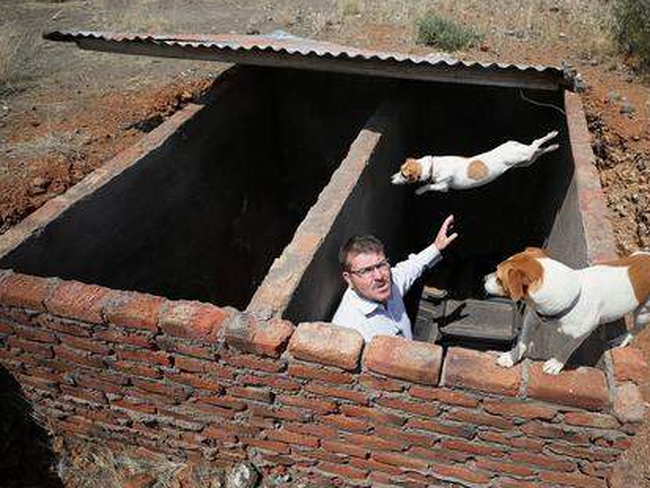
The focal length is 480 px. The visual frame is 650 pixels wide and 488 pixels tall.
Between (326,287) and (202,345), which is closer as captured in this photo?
(202,345)

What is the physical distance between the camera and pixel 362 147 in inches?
145

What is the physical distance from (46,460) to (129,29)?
23.9ft

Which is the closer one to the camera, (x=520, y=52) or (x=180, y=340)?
(x=180, y=340)

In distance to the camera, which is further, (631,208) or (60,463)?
(631,208)

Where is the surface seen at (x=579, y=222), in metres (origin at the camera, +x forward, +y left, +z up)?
(2.82, -1.58, 0.13)

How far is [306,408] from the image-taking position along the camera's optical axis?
94.0 inches

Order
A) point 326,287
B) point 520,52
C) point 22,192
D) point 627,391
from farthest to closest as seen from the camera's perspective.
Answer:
point 520,52 → point 22,192 → point 326,287 → point 627,391

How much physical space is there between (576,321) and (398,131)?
2854 mm

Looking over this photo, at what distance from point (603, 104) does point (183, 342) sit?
16.8 feet

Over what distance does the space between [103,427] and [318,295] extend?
1.52 metres

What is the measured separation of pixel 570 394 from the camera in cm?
183

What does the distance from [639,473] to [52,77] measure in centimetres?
773

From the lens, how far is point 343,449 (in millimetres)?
2553

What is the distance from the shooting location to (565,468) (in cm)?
216

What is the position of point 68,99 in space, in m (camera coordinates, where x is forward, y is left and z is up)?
(6.09, 3.04, 1.73)

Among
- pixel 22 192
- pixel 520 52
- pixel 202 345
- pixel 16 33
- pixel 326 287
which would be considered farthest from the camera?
pixel 16 33

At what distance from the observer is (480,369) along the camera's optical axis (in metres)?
1.96

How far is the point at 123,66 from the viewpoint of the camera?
7.05 meters

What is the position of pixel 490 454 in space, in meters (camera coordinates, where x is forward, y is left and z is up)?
(2.23, -0.79, -1.00)

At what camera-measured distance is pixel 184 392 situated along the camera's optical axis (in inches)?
103

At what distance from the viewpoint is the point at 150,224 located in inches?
154

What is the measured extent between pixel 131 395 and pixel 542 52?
697 cm
